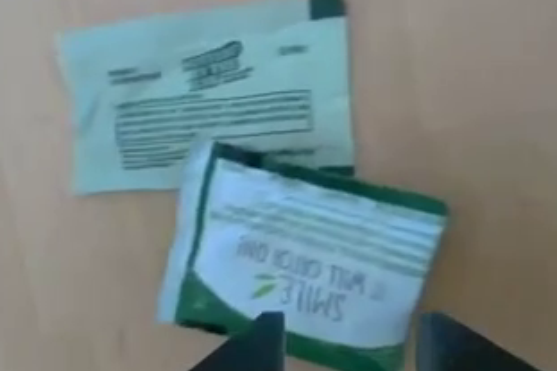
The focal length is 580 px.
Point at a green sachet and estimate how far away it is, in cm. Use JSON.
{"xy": [303, 242], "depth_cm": 11.4}
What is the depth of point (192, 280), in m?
0.121
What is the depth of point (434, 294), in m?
0.113
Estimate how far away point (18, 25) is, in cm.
12.7
